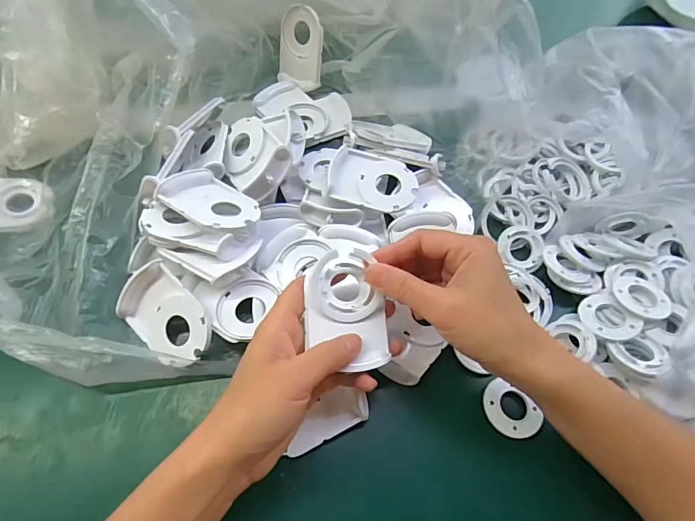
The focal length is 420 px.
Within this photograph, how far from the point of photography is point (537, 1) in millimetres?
1086

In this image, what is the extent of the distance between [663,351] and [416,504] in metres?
0.219

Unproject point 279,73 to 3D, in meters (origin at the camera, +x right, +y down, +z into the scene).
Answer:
(-0.080, -0.221, 0.501)

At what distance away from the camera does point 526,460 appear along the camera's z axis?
0.310 metres

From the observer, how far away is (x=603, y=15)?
3.132ft

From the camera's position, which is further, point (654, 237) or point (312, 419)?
point (654, 237)

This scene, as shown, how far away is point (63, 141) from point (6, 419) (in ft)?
0.774

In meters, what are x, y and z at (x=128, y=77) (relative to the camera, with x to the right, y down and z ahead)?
(-0.203, -0.170, 0.394)

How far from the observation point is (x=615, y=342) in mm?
327

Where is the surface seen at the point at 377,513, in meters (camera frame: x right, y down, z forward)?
(0.021, 0.175, 0.292)

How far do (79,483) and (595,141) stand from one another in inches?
21.43

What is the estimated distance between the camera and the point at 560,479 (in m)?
0.302

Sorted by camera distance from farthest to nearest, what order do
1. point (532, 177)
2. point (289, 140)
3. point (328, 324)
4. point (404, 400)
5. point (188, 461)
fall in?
point (532, 177), point (289, 140), point (404, 400), point (328, 324), point (188, 461)

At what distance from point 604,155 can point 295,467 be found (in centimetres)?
41.8

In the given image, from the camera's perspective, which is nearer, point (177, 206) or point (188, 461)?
point (188, 461)

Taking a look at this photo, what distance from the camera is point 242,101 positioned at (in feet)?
1.565

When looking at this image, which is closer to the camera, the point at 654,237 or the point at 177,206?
the point at 177,206

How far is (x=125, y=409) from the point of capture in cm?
31.0

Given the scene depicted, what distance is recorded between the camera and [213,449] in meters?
0.227

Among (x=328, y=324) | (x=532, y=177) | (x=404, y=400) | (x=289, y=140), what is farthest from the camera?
(x=532, y=177)

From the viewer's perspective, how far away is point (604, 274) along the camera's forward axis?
37.8 centimetres

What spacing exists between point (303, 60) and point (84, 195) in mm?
272

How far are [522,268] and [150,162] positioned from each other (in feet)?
1.135
